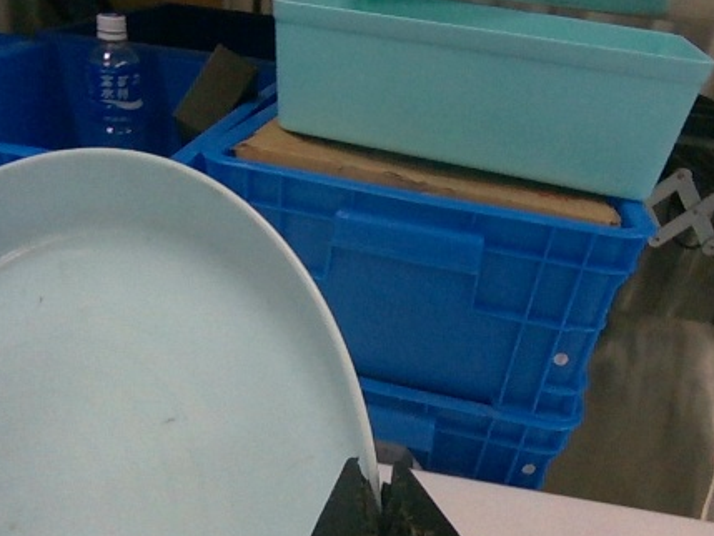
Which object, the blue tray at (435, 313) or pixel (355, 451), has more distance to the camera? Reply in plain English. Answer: I'd go with the blue tray at (435, 313).
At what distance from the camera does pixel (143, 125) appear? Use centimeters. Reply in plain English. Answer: Roughly 79.2 cm from the viewpoint.
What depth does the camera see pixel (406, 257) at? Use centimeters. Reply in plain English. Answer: Roughly 46.9 cm.
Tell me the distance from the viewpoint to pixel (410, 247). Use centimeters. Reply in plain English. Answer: Close to 46.6 cm.
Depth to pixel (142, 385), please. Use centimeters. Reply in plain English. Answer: Roughly 14.0 cm.
